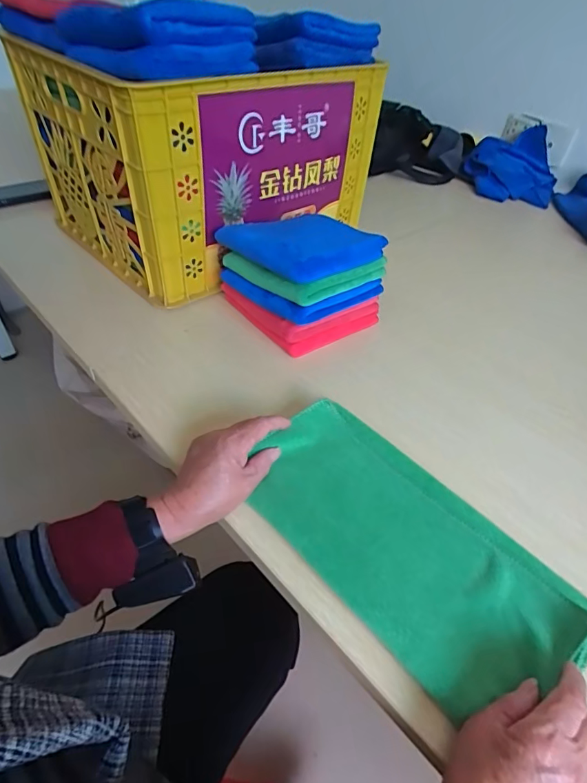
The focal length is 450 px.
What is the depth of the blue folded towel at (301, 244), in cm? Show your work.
Edges: (215, 233), (387, 243)
Physical span ≈ 23.7 cm
Span in the image = sqrt((387 - 215)^2 + (243 - 233)^2) = 172 px
Depth = focal length * physical span / span in the image = 450 * 23.7 / 172 = 62.0 cm
